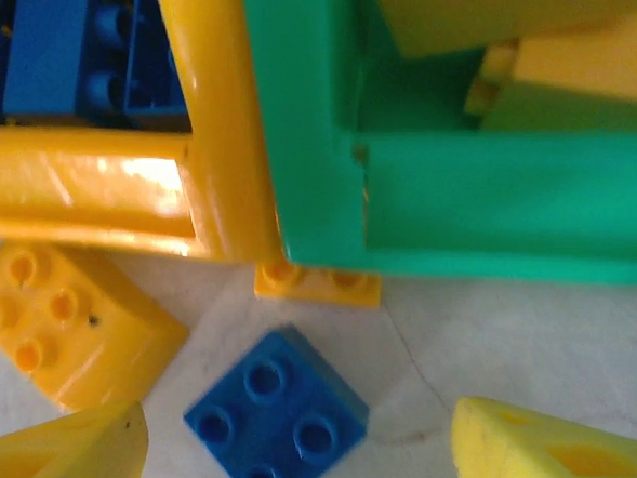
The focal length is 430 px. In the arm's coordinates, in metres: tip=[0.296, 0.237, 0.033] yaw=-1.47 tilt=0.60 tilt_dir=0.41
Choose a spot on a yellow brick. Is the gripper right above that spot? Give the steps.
Yellow brick: pixel (68, 335)
Spot straight below the gripper: (296, 421)
Offset right in the picture ≈ -0.059 m
Offset up in the picture ≈ 0.018 m
Picture right, in the arm's axes = (cos(yaw), sin(yaw)) = (cos(-1.47), sin(-1.47)) = (0.101, -0.995)
Picture up, in the arm's axes = (-sin(yaw), cos(yaw)) = (0.995, 0.101)
Move = offset right × picture right + offset up × picture up = -0.059 × (0.101, -0.995) + 0.018 × (0.995, 0.101) = (0.012, 0.061) m
New position = tip + move = (0.296, 0.237) + (0.012, 0.061) = (0.308, 0.298) m
Length of the move = √(0.012² + 0.061²) = 0.062 m
Lined up (within 0.02 m)? 0.062 ≥ 0.02, so no
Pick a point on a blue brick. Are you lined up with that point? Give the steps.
Blue brick: pixel (274, 422)
Spot straight below the gripper: (296, 421)
Offset right in the picture ≈ -0.005 m
Offset up in the picture ≈ 0.000 m
Picture right, in the arm's axes = (cos(yaw), sin(yaw)) = (cos(-1.47), sin(-1.47)) = (0.101, -0.995)
Picture up, in the arm's axes = (-sin(yaw), cos(yaw)) = (0.995, 0.101)
Move = offset right × picture right + offset up × picture up = -0.005 × (0.101, -0.995) + 0.000 × (0.995, 0.101) = (-0.001, 0.005) m
New position = tip + move = (0.296, 0.237) + (-0.001, 0.005) = (0.295, 0.242) m
Length of the move = √((-0.001)² + 0.005²) = 0.005 m
Lined up (within 0.02 m)? 0.005 < 0.02, so yes
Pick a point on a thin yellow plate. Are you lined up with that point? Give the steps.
Thin yellow plate: pixel (317, 282)
Spot straight below the gripper: (296, 421)
Offset right in the picture ≈ 0.004 m
Offset up in the picture ≈ 0.031 m
Picture right, in the arm's axes = (cos(yaw), sin(yaw)) = (cos(-1.47), sin(-1.47)) = (0.101, -0.995)
Picture up, in the arm's axes = (-sin(yaw), cos(yaw)) = (0.995, 0.101)
Move = offset right × picture right + offset up × picture up = 0.004 × (0.101, -0.995) + 0.031 × (0.995, 0.101) = (0.031, -0.001) m
New position = tip + move = (0.296, 0.237) + (0.031, -0.001) = (0.327, 0.236) m
Length of the move = √(0.031² + (-0.001)²) = 0.031 m
Lined up (within 0.02 m)? 0.031 ≥ 0.02, so no
